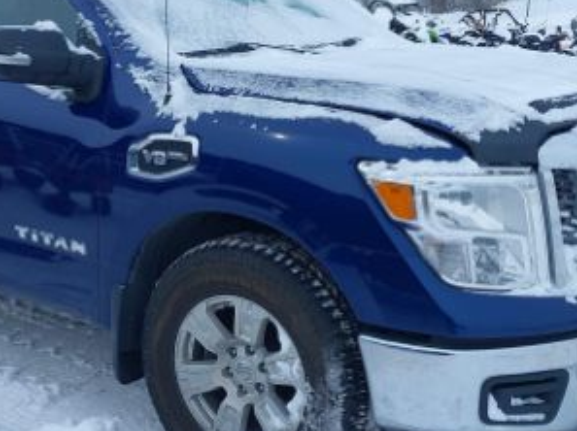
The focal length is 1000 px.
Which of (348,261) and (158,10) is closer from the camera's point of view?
(348,261)

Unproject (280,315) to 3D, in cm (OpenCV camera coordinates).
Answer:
(-2, 30, 305)

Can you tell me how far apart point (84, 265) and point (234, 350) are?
2.30 ft

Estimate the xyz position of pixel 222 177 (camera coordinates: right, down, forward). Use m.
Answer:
(-0.21, -0.12, 3.13)

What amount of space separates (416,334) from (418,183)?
431mm

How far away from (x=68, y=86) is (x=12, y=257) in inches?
29.9

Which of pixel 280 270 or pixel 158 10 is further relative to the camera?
pixel 158 10

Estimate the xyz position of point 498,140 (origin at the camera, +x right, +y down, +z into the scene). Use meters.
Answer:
(0.58, -0.21, 2.86)

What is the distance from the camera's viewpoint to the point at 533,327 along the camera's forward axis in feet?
9.38

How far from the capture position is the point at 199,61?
3.43 meters

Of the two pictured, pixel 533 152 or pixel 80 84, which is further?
pixel 80 84

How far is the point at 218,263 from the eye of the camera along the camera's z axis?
10.4 ft

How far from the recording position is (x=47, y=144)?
11.6 ft

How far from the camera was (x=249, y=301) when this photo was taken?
10.3ft

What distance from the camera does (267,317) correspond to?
3112 millimetres

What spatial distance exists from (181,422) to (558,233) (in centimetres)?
137

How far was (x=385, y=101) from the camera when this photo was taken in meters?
3.03

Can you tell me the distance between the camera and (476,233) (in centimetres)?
283

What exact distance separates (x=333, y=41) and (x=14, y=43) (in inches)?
56.1

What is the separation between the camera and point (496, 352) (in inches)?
112

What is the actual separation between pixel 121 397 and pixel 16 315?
3.82 ft
